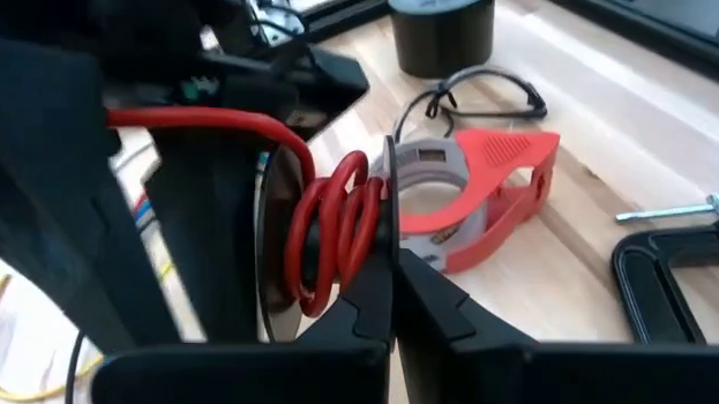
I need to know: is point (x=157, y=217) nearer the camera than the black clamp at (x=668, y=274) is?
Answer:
yes
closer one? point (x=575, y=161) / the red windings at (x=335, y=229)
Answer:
the red windings at (x=335, y=229)
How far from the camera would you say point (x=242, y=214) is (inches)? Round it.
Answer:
about 4 in
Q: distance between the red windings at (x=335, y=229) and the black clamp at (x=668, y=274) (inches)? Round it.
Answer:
about 8 in
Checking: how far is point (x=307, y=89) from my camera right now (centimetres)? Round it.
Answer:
about 13 cm
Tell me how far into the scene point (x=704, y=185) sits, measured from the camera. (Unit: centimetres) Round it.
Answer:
about 26 cm
